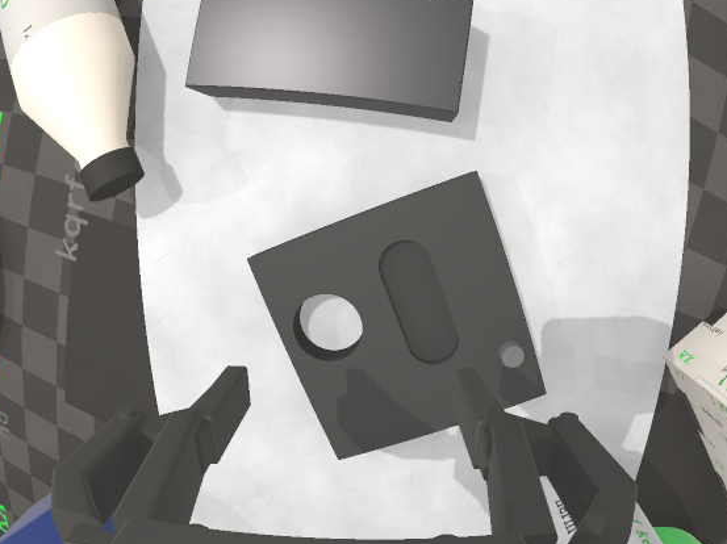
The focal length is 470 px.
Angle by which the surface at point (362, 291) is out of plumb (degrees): 90°
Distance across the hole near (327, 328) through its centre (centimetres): 3.4 centimetres
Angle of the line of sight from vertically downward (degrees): 12°
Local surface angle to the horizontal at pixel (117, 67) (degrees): 83°
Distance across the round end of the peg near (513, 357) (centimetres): 1.1 centimetres
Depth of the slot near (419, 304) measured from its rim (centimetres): 0.5 centimetres
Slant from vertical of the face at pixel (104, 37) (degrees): 22°
